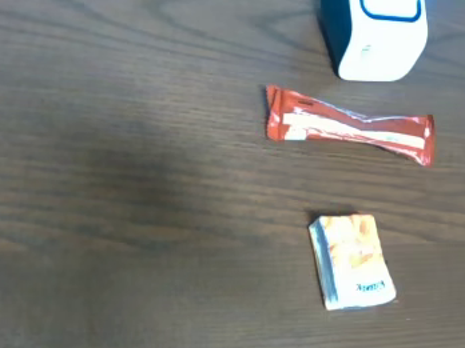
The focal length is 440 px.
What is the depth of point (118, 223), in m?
0.329
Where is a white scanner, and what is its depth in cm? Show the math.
Position in the image: (372, 15)
Endpoints: (325, 34), (426, 34)
Size in pixels = 426 - 325 = 101 px
Actual size ~ 10.1 cm
Distance from the camera = focal length * actual size / size in pixels = 440 * 10.1 / 101 = 44.0 cm
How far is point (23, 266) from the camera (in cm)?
29.9
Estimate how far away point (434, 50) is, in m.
0.515
